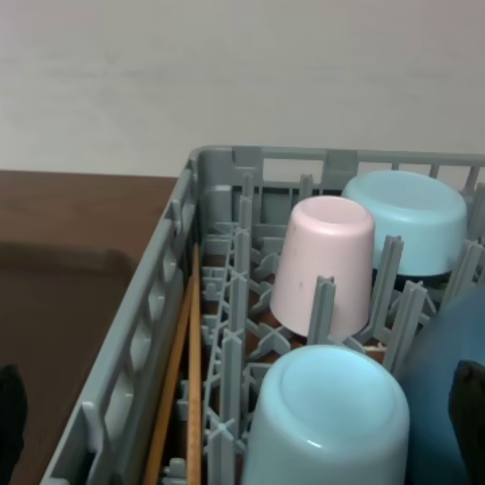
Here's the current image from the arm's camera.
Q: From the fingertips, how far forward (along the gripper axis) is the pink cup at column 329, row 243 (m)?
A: around 0.186 m
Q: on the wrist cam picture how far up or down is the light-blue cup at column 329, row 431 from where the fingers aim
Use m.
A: 0.054 m down
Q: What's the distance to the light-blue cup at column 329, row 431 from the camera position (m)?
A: around 0.154 m
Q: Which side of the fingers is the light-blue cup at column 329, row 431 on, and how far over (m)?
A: 0.036 m right
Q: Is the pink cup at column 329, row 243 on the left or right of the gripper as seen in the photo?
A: right
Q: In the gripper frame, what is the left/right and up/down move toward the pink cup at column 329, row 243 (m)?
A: 0.065 m right, then 0.048 m down
